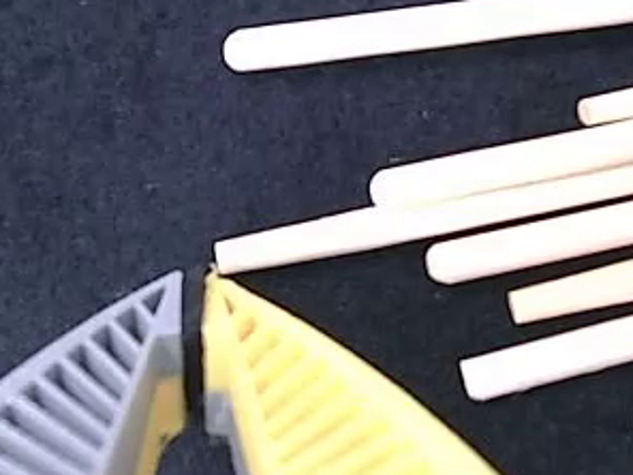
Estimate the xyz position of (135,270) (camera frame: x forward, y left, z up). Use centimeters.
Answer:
(13.3, 2.5, -0.5)

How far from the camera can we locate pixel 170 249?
0.13 meters

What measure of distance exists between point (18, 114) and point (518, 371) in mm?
76

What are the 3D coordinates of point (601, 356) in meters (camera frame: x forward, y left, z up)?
(0.132, -0.037, -0.015)

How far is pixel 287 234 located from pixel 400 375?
24 mm

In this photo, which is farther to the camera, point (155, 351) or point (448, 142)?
point (448, 142)

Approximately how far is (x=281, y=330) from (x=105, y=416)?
0.075ft

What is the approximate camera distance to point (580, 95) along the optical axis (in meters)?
0.14

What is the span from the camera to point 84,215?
13.3 cm

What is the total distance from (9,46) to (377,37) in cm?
5.2

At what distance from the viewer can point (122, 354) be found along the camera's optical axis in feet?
0.37

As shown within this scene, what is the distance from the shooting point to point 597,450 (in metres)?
0.13

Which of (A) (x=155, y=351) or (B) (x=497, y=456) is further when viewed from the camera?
(B) (x=497, y=456)

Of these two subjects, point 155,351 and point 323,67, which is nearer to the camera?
point 155,351

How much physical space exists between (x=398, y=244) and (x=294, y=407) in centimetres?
3.6

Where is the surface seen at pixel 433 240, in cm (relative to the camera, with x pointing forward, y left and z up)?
(13.3, -1.6, 0.0)

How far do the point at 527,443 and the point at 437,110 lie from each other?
46 millimetres

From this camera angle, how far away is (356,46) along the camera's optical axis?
13.0 centimetres

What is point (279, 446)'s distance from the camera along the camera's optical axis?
0.10 metres

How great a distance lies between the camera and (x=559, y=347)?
13.2cm

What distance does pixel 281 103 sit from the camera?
0.439 ft
